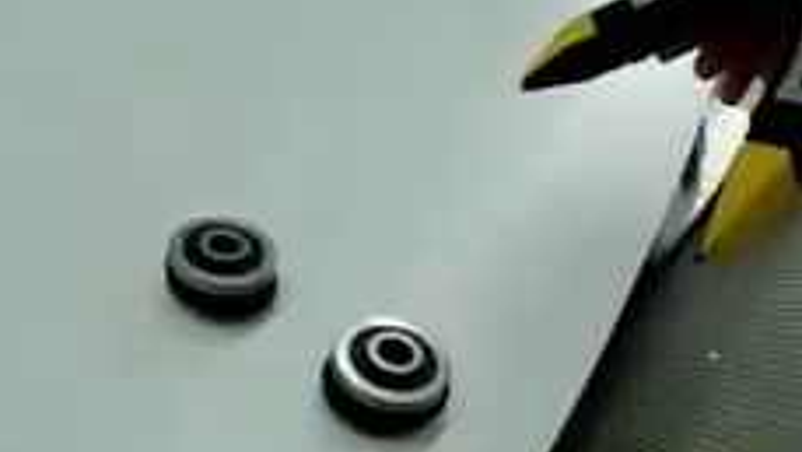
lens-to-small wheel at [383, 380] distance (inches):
9
